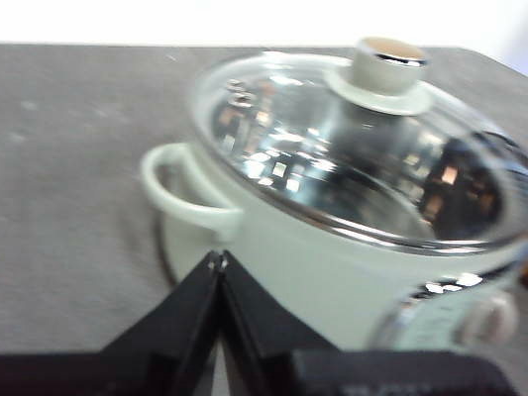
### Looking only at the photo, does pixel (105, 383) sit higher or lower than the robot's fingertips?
lower

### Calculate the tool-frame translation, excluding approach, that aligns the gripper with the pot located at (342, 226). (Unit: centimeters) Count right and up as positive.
(6.1, -2.9)

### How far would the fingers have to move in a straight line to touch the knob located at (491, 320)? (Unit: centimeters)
19.6

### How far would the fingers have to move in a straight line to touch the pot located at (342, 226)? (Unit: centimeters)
10.7

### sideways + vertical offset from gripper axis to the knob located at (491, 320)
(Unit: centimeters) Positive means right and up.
(15.0, -9.0)

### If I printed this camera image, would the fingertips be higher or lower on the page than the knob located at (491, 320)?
higher

